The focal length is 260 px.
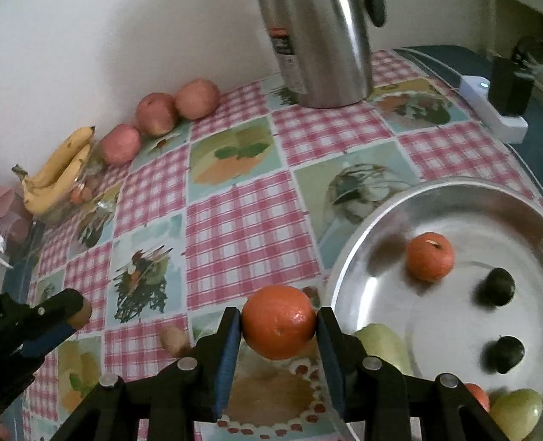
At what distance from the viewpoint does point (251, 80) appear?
41.8 centimetres

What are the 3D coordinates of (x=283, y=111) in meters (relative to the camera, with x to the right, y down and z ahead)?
(0.015, -0.150, 0.337)

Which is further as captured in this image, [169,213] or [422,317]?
[169,213]

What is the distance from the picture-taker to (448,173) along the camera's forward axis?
21.1 centimetres

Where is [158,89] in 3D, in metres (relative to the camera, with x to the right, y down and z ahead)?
(-0.198, -0.237, 0.393)

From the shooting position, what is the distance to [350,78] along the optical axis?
11.05 inches

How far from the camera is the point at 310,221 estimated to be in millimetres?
228

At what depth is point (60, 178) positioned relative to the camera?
1.157 feet

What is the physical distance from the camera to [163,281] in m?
0.242

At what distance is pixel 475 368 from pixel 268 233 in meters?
0.207

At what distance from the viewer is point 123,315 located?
0.776 feet

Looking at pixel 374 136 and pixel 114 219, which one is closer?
pixel 374 136

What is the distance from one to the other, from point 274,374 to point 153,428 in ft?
0.461

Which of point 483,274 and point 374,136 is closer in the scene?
point 483,274

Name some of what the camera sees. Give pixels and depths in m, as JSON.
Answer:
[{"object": "loose brown fruit", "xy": [174, 339], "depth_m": 0.186}, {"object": "metal basin", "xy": [466, 206], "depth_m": 0.172}]

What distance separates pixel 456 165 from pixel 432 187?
0.263ft

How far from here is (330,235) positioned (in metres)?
0.215

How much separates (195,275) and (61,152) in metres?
0.381
